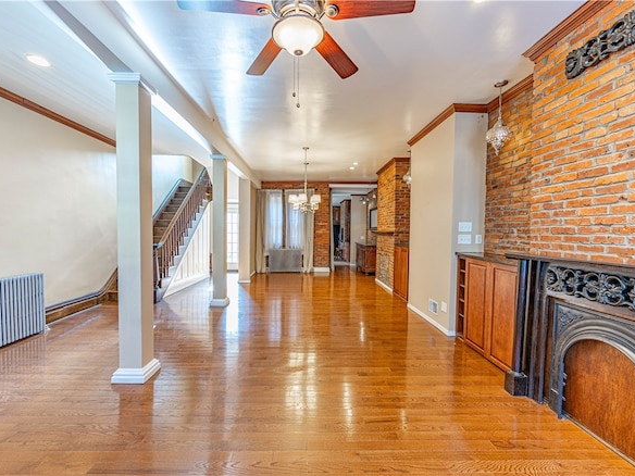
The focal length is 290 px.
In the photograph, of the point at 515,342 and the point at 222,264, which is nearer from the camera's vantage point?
the point at 515,342

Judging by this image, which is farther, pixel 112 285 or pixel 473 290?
pixel 112 285

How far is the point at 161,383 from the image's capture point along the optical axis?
2421 millimetres

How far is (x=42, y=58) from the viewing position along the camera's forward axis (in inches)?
97.2

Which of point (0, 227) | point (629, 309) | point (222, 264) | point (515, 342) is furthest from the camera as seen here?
point (222, 264)

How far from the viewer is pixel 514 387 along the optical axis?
7.79 feet

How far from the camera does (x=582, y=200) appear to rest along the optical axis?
2101 mm

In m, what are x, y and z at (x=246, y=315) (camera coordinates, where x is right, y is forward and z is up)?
(-1.10, 4.36, -1.19)

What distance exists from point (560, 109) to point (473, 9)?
1.04 metres

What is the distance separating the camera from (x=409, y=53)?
8.11ft

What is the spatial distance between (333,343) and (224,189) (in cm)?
304

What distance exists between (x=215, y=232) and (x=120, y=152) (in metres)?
2.56

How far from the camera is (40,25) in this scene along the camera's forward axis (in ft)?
6.74

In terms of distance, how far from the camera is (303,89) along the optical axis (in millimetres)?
3063

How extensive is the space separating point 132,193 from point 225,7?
5.09 feet

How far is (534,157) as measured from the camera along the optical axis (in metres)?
2.56

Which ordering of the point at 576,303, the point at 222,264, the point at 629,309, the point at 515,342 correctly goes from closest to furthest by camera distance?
the point at 629,309 → the point at 576,303 → the point at 515,342 → the point at 222,264

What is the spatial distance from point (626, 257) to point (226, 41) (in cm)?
313

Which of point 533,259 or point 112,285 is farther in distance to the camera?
point 112,285

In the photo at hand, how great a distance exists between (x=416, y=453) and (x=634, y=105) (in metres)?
2.45

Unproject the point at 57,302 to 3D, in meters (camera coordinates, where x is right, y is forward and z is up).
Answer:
(-3.65, 3.91, -0.91)

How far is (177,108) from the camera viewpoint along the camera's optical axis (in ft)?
9.73

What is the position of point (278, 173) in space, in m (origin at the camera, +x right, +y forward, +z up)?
(-1.08, 7.90, 1.78)
